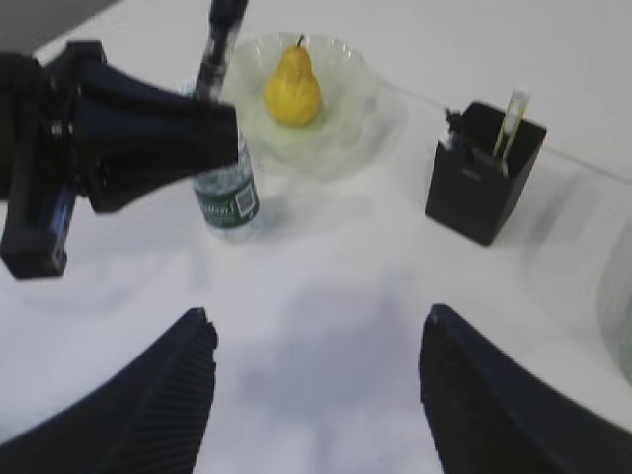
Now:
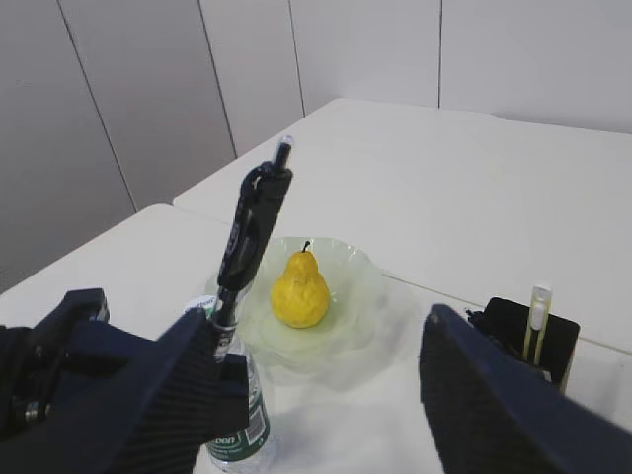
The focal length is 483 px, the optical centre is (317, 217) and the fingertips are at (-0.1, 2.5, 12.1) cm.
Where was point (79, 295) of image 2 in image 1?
[79, 47]
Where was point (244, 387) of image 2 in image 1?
[233, 131]
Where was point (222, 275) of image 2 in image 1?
[213, 13]
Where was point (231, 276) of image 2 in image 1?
[221, 17]
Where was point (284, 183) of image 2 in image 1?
out of view
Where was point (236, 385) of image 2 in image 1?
[226, 126]
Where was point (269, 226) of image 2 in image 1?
out of view
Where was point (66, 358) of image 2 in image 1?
[78, 94]
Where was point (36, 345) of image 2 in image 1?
[50, 77]
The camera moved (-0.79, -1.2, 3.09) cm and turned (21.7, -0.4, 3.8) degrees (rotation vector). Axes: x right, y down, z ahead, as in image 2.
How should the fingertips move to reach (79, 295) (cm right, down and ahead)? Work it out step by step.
In image 1: (79, 47)
Lens distortion: too large to triangulate
Depth by eye ≈ 25.2 cm
Right of the camera = (x - centre x) × depth / focal length = (79 - 317) × 25.2 / 483 = -12.4 cm
Down from the camera = (y - centre y) × depth / focal length = (295 - 217) × 25.2 / 483 = 4.1 cm
Offset = (right, down, depth) - fingertips = (-12.4, 4.1, 25.2) - (-0.1, 2.5, 12.1) = (-12.3, 1.6, 13.1) cm
Between the fingers? no
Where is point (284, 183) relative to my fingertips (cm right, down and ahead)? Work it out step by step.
In image 1: out of view, so can't triangulate
Depth by eye ≈ 16.1 cm
Right of the camera = (x - centre x) × depth / focal length = (284 - 317) × 16.1 / 483 = -1.1 cm
Down from the camera = (y - centre y) × depth / focal length = (183 - 217) × 16.1 / 483 = -1.1 cm
Offset = (right, down, depth) - fingertips = (-1.1, -1.1, 16.1) - (-0.1, 2.5, 12.1) = (-1.0, -3.6, 4.0) cm
Between the fingers? no
